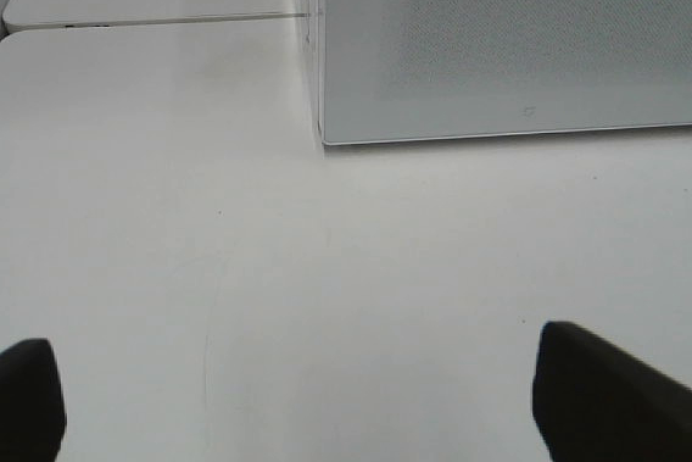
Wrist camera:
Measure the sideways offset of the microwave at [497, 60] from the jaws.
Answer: It comes to 16.2 cm to the right.
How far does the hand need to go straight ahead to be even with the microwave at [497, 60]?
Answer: Approximately 39.4 cm.
